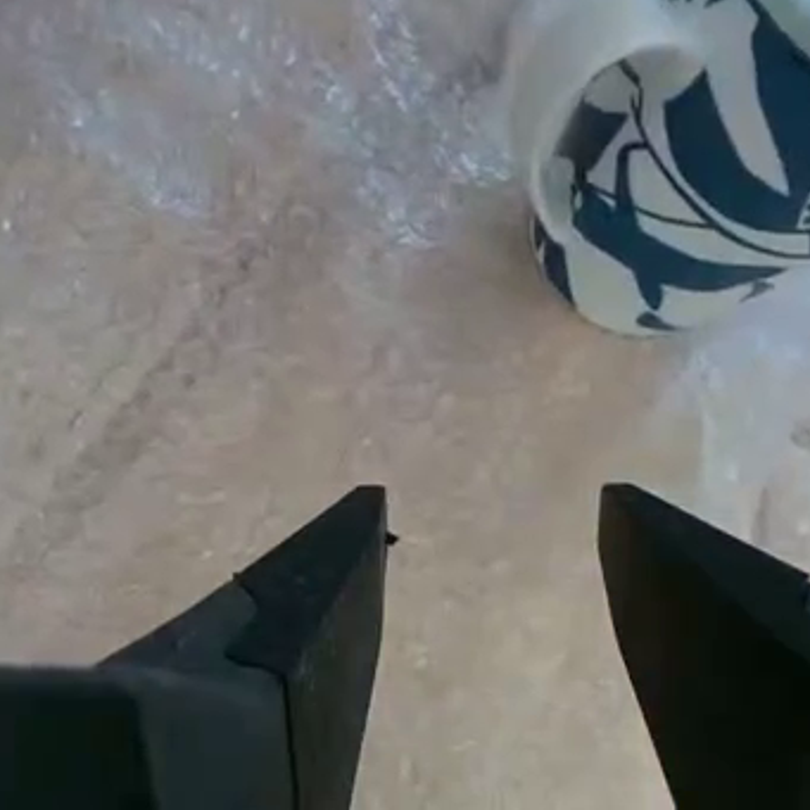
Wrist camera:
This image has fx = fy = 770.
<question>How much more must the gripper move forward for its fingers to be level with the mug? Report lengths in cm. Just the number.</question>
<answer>8.0</answer>
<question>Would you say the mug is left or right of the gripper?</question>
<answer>right</answer>
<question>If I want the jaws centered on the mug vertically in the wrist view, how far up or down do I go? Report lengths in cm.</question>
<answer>4.2 up</answer>
